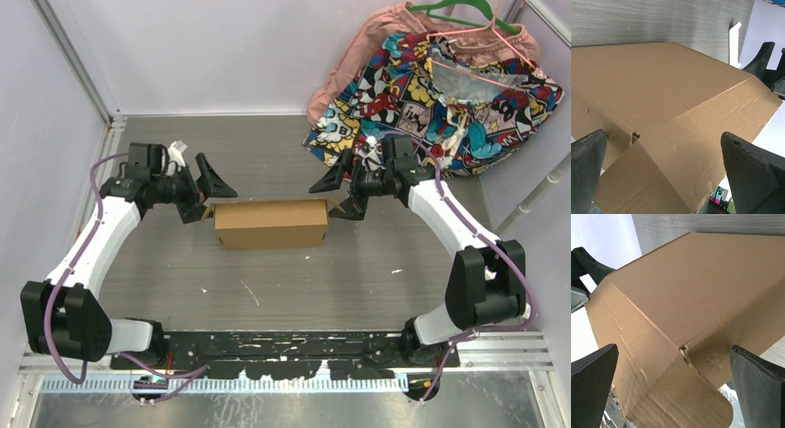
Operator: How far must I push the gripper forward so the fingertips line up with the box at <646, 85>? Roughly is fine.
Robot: 59 mm
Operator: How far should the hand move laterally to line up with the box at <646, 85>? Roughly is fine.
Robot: left: 17 mm
